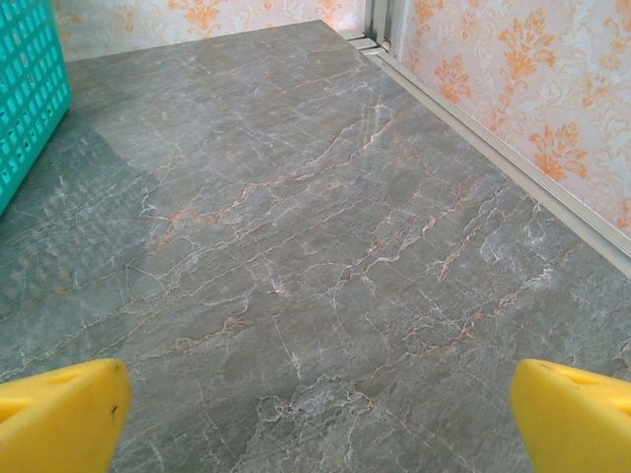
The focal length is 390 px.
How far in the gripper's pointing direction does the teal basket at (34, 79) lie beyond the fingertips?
The teal basket at (34, 79): 20 cm.

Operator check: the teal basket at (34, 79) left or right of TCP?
The teal basket at (34, 79)? left.

